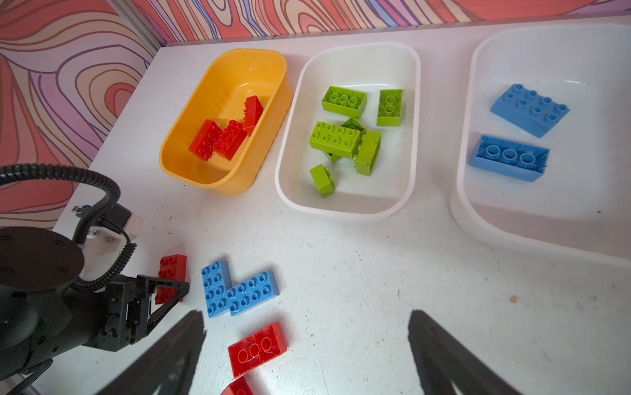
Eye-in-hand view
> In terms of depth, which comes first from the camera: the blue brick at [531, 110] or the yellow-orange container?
The blue brick, by the look of it.
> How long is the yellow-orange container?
around 25.1 cm
